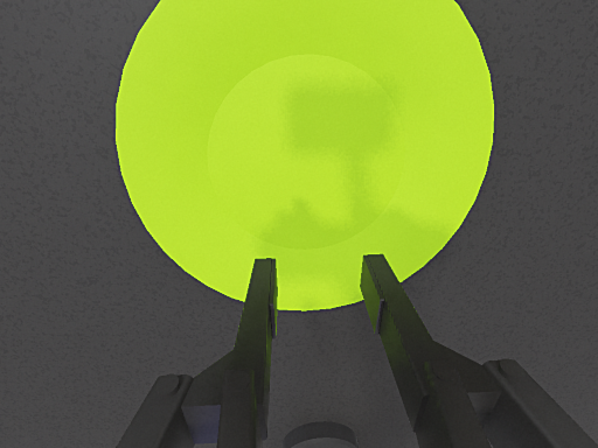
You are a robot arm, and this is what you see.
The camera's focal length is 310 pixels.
The 3D distance between the surface at <320, 200> and the plate at <304, 138> comes to 4.5 cm.
The surface at <320, 200> lies at roughly 21.5 cm from the camera.
Between the surface at <540, 113> and the surface at <307, 362>, the more distant from the lens is the surface at <307, 362>.
The depth at the plate at <304, 138> is 19.4 cm.
